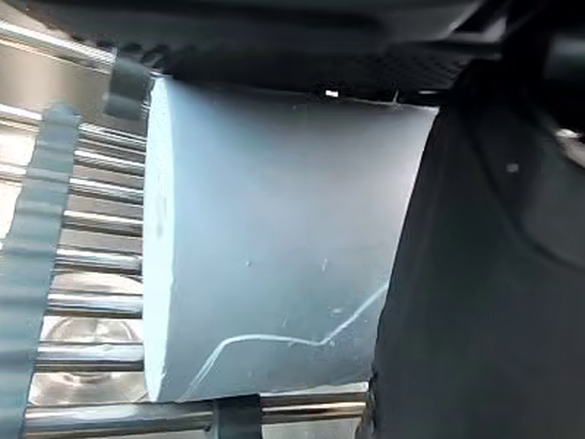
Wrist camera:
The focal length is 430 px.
- What's the camera depth reading for the spot at pixel (x=575, y=416), in cm? Just the number.
= 5.5
- What's the camera depth reading for the spot at pixel (x=54, y=15), in cm? Just the number.
= 5.7
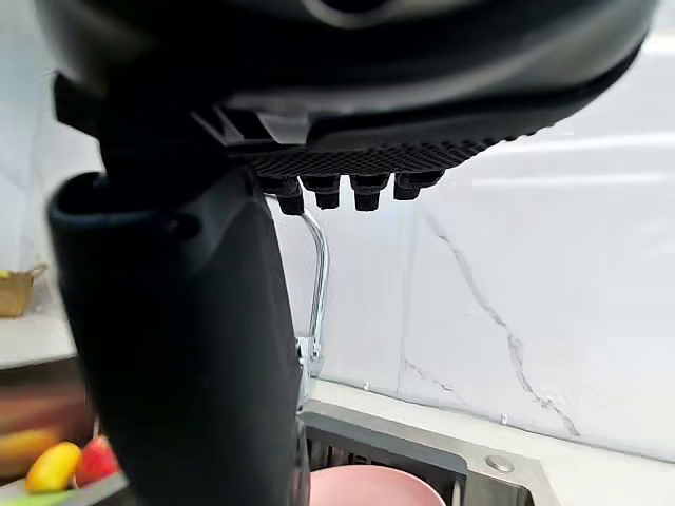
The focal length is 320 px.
- What's the camera depth reading for the pink plate at (x=369, y=487), in cm? Just the number.
= 31.9
- What's the camera depth reading for the spot at pixel (x=523, y=461), in cm? Just the number.
= 40.8
